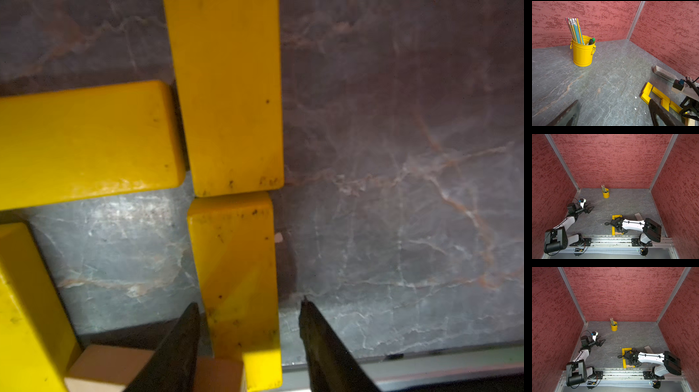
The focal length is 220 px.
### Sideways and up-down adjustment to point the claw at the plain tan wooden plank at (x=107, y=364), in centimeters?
6.2 centimetres to the left, 1.8 centimetres down

